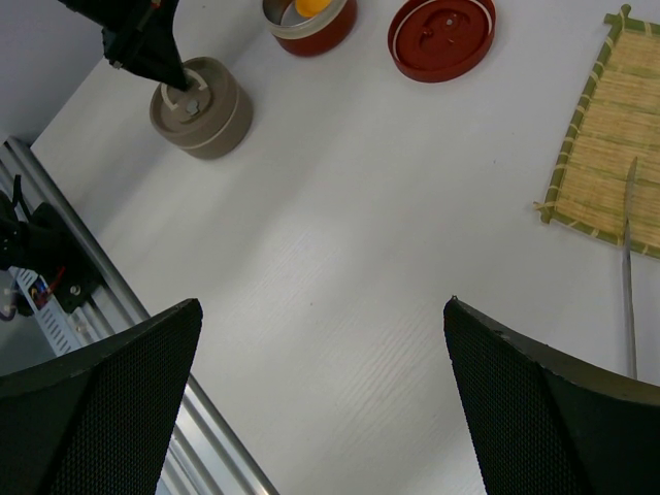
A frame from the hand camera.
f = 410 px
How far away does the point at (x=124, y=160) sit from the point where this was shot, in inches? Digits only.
24
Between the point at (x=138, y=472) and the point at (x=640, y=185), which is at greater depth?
point at (x=640, y=185)
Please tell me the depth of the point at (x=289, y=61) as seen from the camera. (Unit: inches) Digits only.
21
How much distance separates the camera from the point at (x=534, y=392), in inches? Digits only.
3
